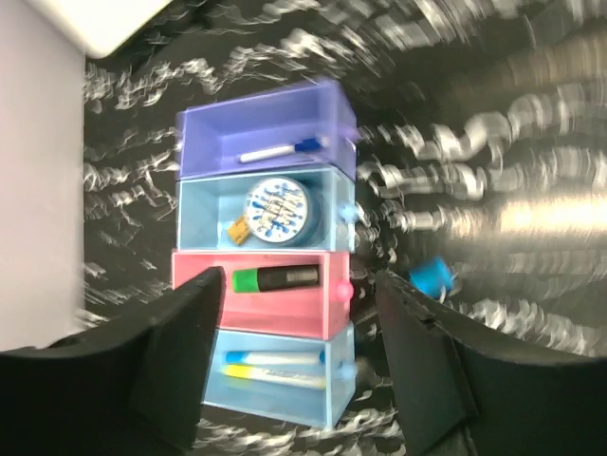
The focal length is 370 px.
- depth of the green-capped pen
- ~39.5 centimeters
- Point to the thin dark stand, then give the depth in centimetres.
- The camera can't see the thin dark stand from here.
